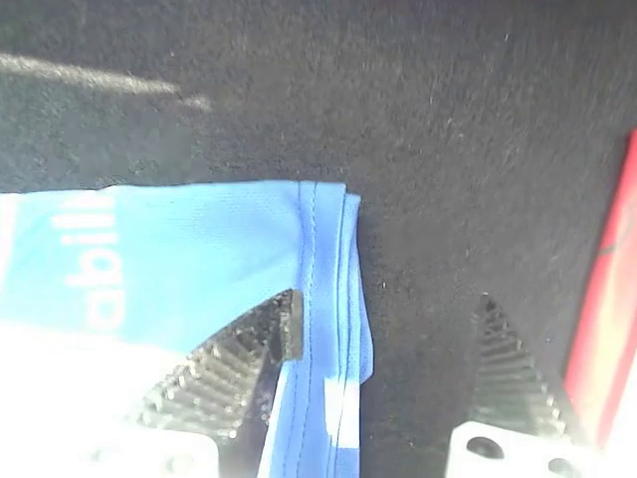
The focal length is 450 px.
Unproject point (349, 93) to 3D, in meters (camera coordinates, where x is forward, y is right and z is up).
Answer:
(0.175, 0.014, 0.054)

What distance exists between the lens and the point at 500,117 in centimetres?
17.3

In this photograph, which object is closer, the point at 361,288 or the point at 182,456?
the point at 182,456

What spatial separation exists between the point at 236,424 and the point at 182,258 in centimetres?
8.9

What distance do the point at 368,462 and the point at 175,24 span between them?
193 mm

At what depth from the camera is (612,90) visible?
0.555 ft

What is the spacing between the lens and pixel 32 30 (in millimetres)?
180

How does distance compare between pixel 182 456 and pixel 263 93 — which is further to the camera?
pixel 263 93

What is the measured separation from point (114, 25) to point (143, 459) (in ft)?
0.541

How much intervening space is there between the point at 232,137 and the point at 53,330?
9.5 centimetres

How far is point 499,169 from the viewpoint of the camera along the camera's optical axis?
6.88 inches

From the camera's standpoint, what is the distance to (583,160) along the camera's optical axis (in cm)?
17.2

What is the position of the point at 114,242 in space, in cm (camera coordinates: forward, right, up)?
(16.4, -7.2, -0.3)

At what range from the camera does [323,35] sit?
173 mm

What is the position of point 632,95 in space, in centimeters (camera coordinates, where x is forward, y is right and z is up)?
(16.9, 11.9, 5.2)

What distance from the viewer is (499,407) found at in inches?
3.48

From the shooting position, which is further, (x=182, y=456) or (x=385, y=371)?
(x=385, y=371)

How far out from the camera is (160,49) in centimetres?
17.7

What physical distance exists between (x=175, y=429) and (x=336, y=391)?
8.5 centimetres

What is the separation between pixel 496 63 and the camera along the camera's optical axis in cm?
17.1

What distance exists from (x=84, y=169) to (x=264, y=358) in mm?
126
